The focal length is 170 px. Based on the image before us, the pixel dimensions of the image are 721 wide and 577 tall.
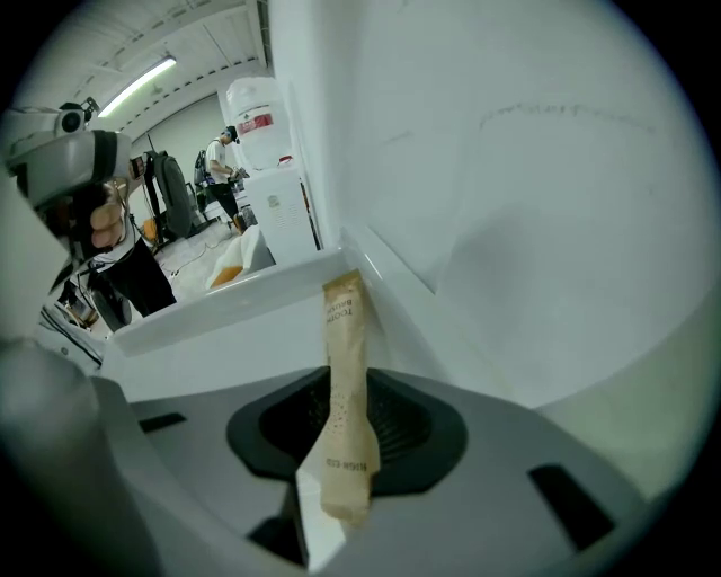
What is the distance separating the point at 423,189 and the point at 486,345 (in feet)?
0.34

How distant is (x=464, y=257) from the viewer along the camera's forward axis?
0.08 m

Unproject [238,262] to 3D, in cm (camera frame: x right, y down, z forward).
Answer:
(-89.0, -18.0, 109.4)

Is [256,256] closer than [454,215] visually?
No

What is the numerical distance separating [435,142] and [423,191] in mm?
31

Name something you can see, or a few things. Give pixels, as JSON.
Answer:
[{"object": "packet", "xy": [343, 338]}]

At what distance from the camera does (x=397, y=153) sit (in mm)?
105

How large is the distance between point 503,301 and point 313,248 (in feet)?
3.17

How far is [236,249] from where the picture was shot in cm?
111.3

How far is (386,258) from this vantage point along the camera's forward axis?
147 millimetres

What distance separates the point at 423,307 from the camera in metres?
0.11

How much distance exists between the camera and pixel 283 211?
0.76 m

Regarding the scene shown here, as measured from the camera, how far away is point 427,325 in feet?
0.33

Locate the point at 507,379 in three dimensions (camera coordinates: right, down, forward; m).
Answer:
(0.082, 0.051, 0.068)

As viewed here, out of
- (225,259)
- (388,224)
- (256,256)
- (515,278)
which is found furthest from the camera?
(225,259)

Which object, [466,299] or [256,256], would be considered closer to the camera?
[466,299]

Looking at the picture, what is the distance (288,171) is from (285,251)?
16.59 inches

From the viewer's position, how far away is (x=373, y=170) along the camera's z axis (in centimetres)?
14.7
